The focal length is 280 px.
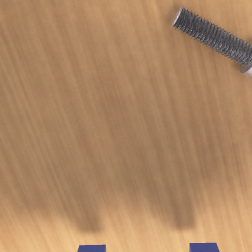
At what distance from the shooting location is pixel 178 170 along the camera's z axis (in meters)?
0.119

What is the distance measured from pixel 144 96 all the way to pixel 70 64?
0.031 metres

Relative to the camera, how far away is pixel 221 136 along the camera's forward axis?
11.4cm

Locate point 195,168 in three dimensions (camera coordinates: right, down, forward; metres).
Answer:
(0.030, 0.018, 0.119)

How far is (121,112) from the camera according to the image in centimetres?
11.3

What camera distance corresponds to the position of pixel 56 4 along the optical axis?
102mm

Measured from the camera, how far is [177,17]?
0.093 metres

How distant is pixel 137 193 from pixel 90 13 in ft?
0.248

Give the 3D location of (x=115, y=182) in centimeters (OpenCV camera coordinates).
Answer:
(-0.4, 2.5, 12.2)

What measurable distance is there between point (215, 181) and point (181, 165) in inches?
0.66

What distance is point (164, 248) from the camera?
0.131m

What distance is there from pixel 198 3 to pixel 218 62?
2.3 centimetres

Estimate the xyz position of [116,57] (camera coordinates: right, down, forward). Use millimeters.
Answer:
(-4, -26, 107)

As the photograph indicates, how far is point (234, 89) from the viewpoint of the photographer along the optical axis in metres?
0.109

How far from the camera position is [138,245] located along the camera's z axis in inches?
5.17

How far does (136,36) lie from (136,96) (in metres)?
0.022

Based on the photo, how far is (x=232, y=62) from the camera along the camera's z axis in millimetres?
106
